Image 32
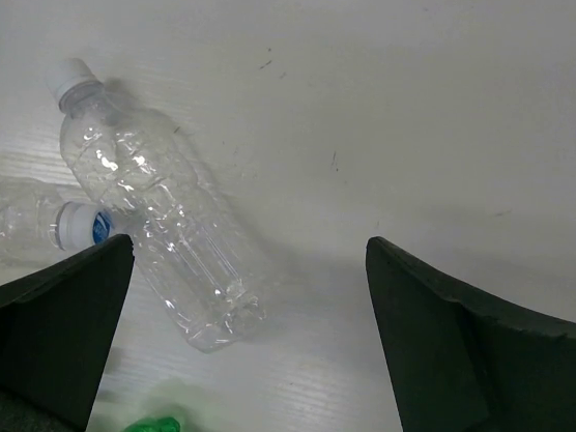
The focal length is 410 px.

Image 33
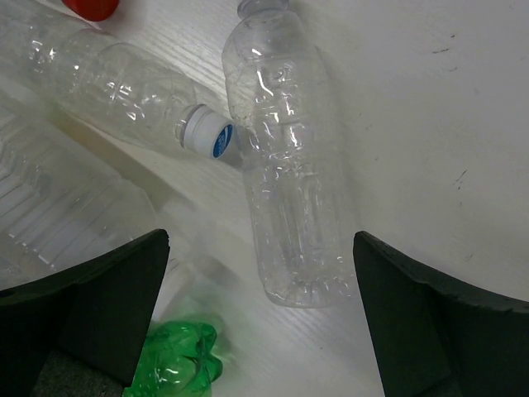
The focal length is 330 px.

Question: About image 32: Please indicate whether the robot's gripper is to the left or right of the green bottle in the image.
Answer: Right.

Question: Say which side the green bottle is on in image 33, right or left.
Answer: Left.

